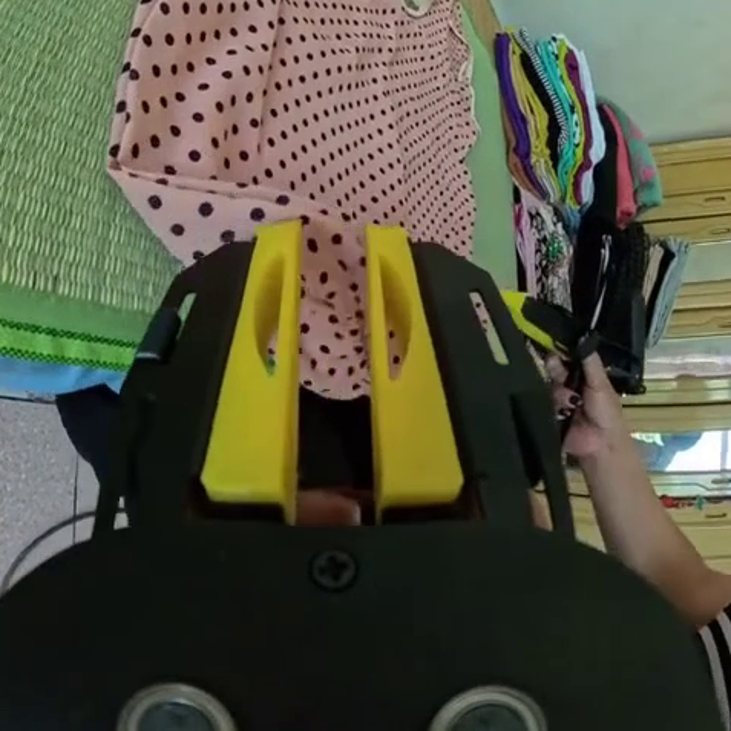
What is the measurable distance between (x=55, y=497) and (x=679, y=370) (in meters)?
2.705

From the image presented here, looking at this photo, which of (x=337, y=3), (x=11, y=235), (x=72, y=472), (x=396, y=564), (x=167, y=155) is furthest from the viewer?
(x=72, y=472)

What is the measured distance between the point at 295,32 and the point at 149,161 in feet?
0.762

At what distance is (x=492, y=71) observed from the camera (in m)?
1.095

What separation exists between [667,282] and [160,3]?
2.081 m

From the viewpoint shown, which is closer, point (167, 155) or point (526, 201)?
point (167, 155)

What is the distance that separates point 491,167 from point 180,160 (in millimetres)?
969

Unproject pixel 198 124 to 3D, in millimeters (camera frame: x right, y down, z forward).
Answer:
(-114, -159, 246)

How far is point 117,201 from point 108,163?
0.080 feet

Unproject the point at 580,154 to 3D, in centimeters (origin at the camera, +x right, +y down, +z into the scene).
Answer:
(66.4, -59.2, 110.2)

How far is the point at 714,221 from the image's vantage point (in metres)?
1.855

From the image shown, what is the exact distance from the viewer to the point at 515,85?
1.130 metres

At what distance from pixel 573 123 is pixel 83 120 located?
4.369ft

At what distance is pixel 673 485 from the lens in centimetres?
205.9

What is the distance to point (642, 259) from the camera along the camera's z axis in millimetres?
1696

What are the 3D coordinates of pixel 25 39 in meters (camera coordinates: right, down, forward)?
(-0.193, -0.168, 0.143)

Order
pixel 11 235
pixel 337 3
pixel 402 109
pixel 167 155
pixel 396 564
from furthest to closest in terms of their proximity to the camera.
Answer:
pixel 402 109 > pixel 337 3 > pixel 167 155 > pixel 11 235 > pixel 396 564

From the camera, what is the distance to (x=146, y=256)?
0.798ft

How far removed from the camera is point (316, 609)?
0.054 metres

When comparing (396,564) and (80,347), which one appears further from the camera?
(80,347)

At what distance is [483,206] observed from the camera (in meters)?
0.934

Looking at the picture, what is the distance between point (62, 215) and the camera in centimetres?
19.2

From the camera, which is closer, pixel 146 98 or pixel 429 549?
pixel 429 549
